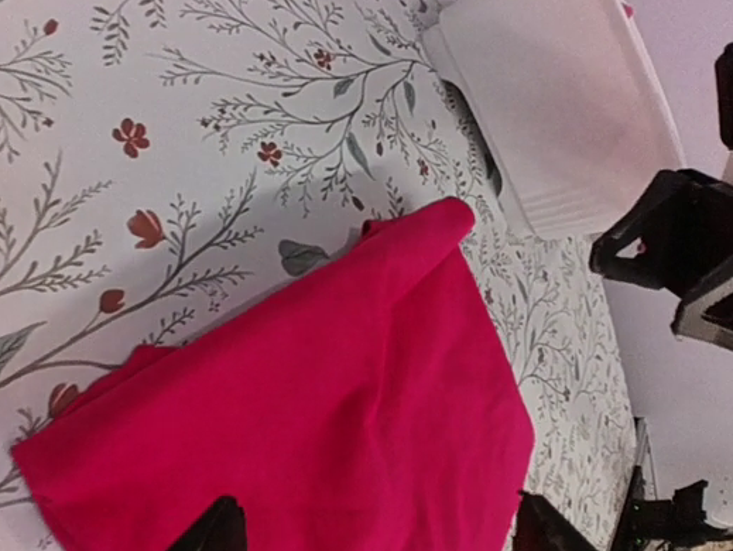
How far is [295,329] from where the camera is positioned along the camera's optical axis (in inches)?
7.11

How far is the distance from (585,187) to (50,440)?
0.387 m

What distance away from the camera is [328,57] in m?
0.284

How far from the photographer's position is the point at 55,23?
15.5cm

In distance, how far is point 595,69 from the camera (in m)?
0.306

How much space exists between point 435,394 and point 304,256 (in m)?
0.099

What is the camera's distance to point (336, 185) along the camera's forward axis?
266 millimetres

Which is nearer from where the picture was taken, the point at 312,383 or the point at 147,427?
the point at 147,427

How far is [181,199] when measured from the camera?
191 mm

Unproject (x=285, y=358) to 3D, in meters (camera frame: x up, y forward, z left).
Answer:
(-0.031, 0.178, 0.030)

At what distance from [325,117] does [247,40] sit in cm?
6.4

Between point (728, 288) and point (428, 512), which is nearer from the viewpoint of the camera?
point (728, 288)

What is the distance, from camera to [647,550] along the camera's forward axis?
2.156 feet

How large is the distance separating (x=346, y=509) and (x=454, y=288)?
137mm

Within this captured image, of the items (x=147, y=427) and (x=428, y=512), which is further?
(x=428, y=512)

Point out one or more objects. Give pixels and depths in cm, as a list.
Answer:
- tee (312, 438): 18.6 cm

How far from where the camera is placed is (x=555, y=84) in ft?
1.092

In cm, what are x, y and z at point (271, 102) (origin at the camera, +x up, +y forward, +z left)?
(9.1, 24.1, 5.0)
